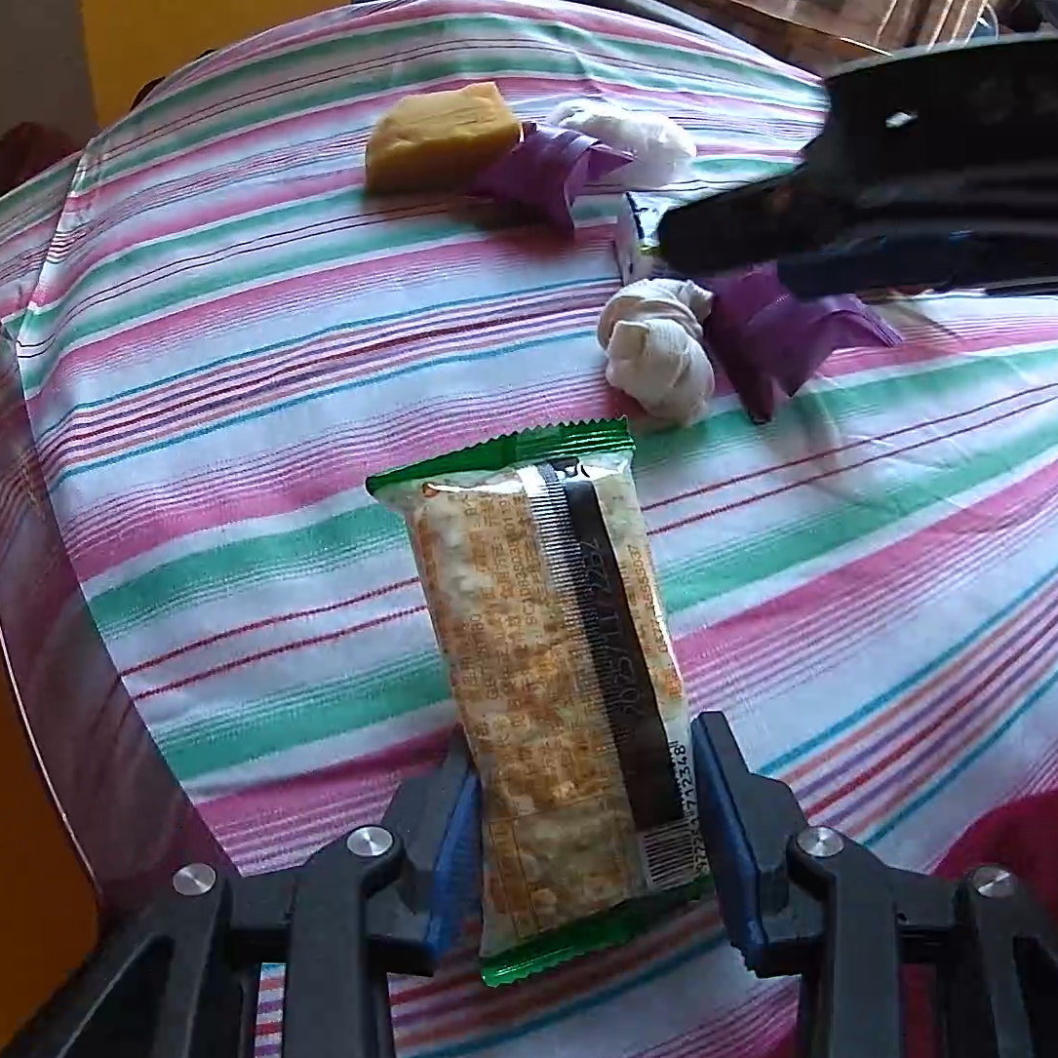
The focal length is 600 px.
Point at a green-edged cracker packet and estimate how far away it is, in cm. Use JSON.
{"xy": [527, 528], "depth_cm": 10.8}
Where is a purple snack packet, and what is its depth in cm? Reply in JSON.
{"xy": [548, 167], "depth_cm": 20.8}
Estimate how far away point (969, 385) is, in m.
0.231
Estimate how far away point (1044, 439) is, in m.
0.226
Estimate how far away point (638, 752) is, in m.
0.106
